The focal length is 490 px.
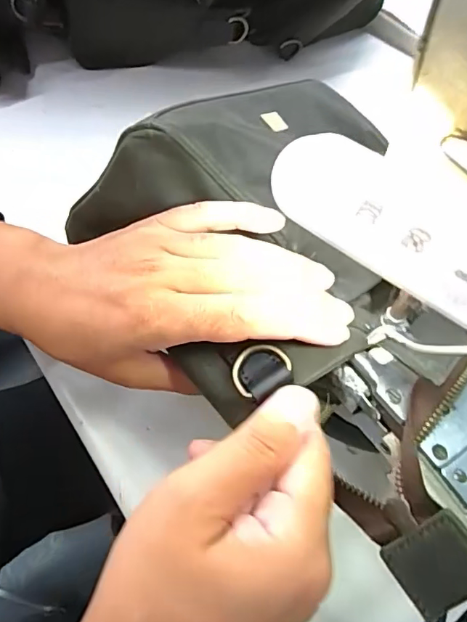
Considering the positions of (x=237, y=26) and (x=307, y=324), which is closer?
(x=307, y=324)

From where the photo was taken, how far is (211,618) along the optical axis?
163 millimetres

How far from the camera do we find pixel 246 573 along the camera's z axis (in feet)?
0.548

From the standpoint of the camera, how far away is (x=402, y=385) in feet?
0.758

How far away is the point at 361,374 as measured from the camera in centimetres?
23.8

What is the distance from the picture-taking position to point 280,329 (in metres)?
0.225

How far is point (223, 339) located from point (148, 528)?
0.088m

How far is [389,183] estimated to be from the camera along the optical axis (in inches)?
5.02

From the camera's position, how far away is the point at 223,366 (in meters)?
0.247

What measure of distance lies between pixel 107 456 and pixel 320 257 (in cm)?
20.1

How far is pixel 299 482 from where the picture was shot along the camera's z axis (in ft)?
0.628

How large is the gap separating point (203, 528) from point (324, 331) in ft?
0.345

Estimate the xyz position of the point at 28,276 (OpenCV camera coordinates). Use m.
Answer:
(-0.110, -0.018, 0.250)

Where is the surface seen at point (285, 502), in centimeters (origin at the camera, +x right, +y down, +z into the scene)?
(1.8, 7.0, 18.6)

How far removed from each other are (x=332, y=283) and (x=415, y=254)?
5.12 inches

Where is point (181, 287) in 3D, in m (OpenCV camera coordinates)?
(-0.026, -0.012, 0.230)

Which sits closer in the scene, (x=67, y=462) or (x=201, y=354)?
(x=201, y=354)

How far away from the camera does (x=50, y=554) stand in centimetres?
43.7

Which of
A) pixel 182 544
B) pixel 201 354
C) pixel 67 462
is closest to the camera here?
pixel 182 544

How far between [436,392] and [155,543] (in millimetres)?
136

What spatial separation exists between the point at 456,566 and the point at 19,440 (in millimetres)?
394

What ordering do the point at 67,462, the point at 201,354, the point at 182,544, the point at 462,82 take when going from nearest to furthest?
the point at 462,82
the point at 182,544
the point at 201,354
the point at 67,462

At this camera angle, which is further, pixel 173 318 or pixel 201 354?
pixel 201 354
